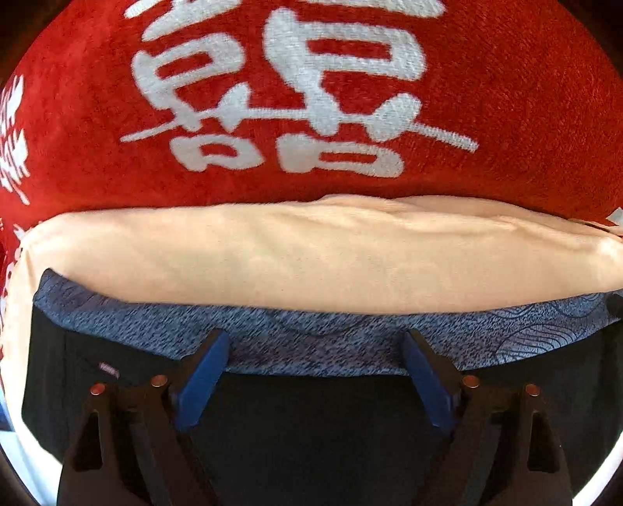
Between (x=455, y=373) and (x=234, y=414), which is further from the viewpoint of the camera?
(x=234, y=414)

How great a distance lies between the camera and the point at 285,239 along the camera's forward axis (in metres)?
0.112

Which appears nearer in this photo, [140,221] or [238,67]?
[238,67]

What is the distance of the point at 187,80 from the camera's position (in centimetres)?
7.1

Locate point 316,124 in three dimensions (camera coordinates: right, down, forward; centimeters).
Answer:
(0.1, -6.1, 9.2)

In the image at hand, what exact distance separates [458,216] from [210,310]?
141mm

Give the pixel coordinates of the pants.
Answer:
(311,420)

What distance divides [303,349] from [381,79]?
0.126m

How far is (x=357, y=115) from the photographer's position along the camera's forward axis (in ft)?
0.279

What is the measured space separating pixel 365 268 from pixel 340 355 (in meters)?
0.045

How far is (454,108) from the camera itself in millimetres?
72

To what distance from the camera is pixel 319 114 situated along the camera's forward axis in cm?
8.7

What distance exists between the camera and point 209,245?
120mm

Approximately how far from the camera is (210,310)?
128 mm

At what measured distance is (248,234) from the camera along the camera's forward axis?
0.379ft

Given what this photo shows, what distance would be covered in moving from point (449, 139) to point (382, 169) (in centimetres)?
3.7

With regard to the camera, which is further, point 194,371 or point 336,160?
point 336,160

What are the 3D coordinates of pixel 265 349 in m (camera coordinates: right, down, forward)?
(-0.025, 0.044, 0.117)
